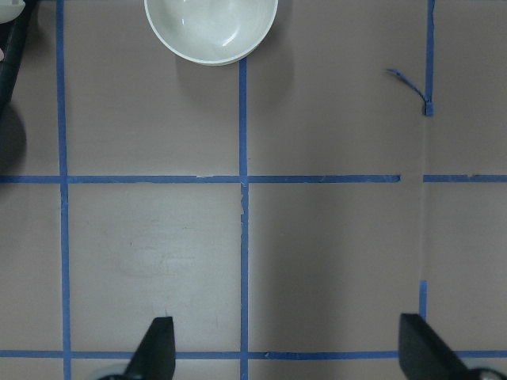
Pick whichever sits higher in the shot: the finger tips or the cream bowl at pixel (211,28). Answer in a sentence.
The cream bowl at pixel (211,28) is higher in the shot.

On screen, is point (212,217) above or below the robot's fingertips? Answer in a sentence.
Point (212,217) appears above the robot's fingertips in the photo.

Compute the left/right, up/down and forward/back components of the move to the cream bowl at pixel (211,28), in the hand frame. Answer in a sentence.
You'd move 7.2 centimetres to the left, 23.1 centimetres up and 34.1 centimetres forward.

